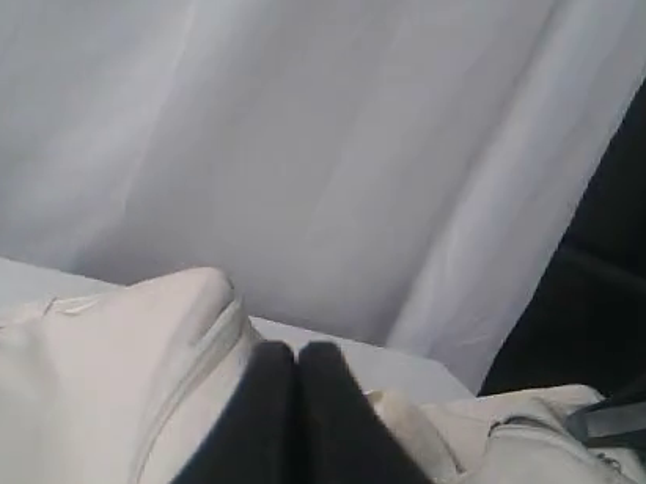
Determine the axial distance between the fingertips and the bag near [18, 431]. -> Roughly 8.4 in.
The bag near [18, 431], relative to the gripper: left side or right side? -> It's left for the bag near [18, 431].
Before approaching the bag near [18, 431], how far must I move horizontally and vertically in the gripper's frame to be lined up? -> It's 5.2 in to the left and 6.7 in down.
